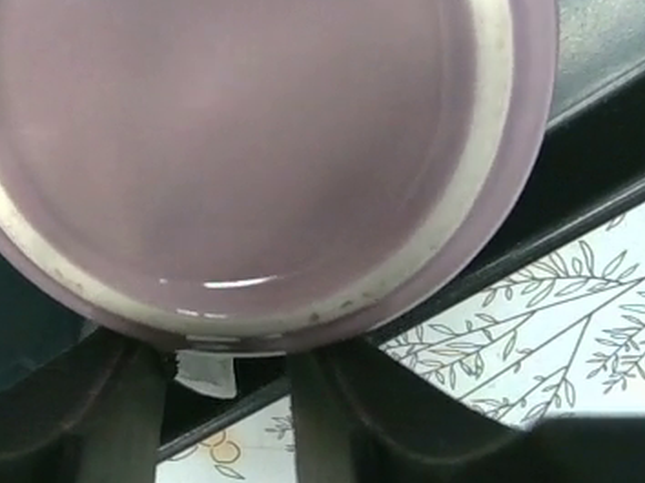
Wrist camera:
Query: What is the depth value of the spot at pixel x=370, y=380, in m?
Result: 0.096m
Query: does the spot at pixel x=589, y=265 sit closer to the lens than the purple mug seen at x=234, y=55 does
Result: No
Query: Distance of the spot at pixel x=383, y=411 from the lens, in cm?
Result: 8.5cm
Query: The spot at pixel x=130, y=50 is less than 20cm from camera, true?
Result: Yes
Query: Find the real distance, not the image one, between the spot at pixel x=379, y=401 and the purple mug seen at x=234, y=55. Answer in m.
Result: 0.048m
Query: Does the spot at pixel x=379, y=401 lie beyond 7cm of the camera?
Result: Yes
